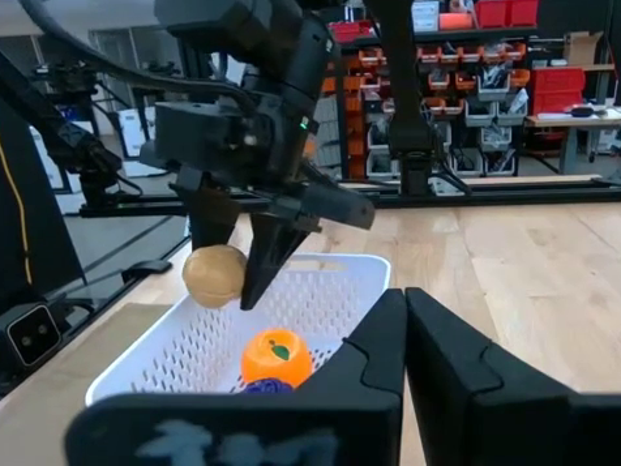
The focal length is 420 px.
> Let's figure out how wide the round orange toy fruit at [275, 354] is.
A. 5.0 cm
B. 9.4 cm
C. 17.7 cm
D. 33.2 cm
A. 5.0 cm
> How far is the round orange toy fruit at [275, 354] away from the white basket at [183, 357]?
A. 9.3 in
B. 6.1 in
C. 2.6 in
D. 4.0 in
C. 2.6 in
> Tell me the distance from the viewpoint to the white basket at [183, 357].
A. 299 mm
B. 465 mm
A. 299 mm
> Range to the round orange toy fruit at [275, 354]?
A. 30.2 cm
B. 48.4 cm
A. 30.2 cm
